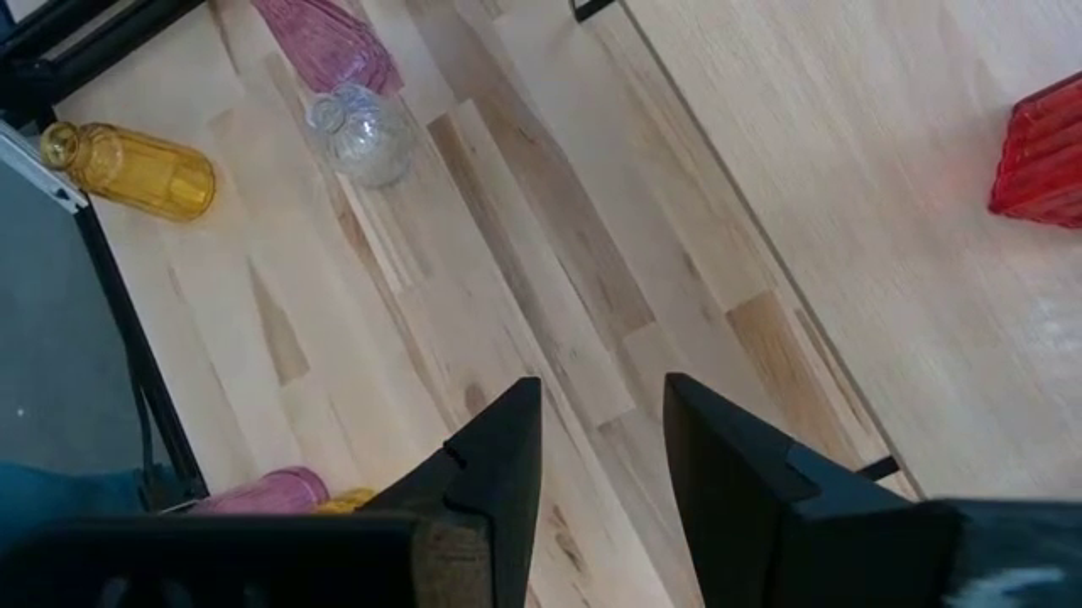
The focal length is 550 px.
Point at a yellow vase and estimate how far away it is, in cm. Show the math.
Location: (129, 168)
Edge pixels: (117, 201), (138, 132)
Apparent span = sqrt((138 - 117)**2 + (201 - 132)**2) = 72 px
Real span ~ 5.7 cm
Distance from the camera = focal length * real span / apparent span = 550 * 5.7 / 72 = 43.5 cm
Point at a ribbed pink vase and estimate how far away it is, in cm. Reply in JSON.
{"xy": [332, 48], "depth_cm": 41.8}
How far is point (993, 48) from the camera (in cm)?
24.5
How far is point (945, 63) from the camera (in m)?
0.249
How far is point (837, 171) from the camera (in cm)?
25.5
